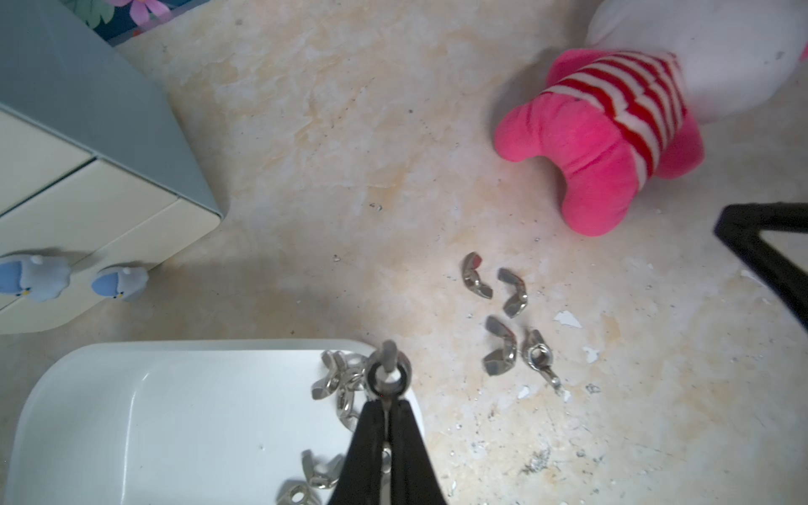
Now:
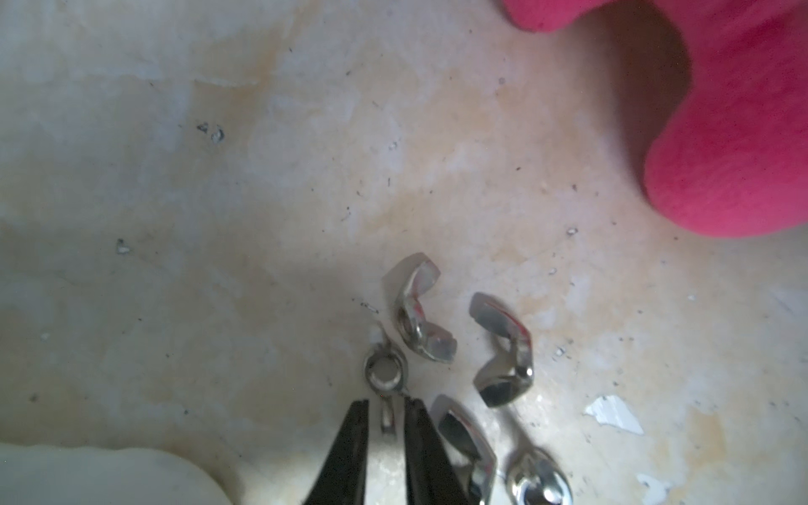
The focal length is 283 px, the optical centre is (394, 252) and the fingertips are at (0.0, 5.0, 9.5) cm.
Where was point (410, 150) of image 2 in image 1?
[464, 210]
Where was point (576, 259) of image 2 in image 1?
[541, 251]
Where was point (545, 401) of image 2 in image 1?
[535, 315]
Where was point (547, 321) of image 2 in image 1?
[532, 279]
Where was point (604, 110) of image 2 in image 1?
[544, 189]
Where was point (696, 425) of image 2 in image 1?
[605, 322]
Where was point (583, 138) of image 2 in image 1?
[537, 200]
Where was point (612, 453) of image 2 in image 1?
[569, 337]
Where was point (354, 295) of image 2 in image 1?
[444, 273]
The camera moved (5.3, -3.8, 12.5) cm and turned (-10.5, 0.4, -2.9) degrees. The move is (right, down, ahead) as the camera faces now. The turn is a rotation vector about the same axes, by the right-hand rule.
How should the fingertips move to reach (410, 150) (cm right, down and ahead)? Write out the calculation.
Match in image 1: (464, 210)
Lens distortion: small
Without the rotation = (464, 210) rotated by (10.5, -0.4, 2.9) degrees = (468, 159)
Parallax in x = 468 - 410 = 58 px
Pixels from centre = 468 - 394 = 74 px
Depth = (focal length · move right - pixels from centre · move ahead) / parallax = (283 · 5.3 - 74 · 12.5) / 58 = (1499.9 - 925) / 58 = 574.9 / 58 = 9.9 cm
Right of the camera ≈ 0.6 cm
Down from the camera ≈ -3.3 cm
Offset = (right, down, depth) - fingertips = (0.6, -3.3, 9.9) - (0.0, 5.0, 9.5) = (0.6, -8.3, 0.4) cm
Between the fingers? no
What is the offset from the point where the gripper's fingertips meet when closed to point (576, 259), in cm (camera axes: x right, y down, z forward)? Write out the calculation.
Match in image 1: (541, 251)
Lens distortion: small
Without the rotation = (541, 251) rotated by (10.5, -0.4, 2.9) degrees = (542, 206)
Parallax in y = 206 - 259 = -53 px
Pixels from centre = 206 - 252 = -46 px
Depth = (focal length · move down - pixels from centre · move ahead) / parallax = (283 · (-3.8) - (-46) · 12.5) / (-53) = (-1075.4 - (-575)) / (-53) = -500.4 / (-53) = 9.4 cm
Right of the camera = (x - centre x) · depth / focal length = (576 - 394) · 9.4 / 283 = 6.0 cm
Down from the camera = (y - centre y) · depth / focal length = (259 - 252) · 9.4 / 283 = 0.2 cm
Offset = (right, down, depth) - fingertips = (6.0, 0.2, 9.4) - (0.0, 5.0, 9.5) = (6.0, -4.8, -0.1) cm
Between the fingers? no
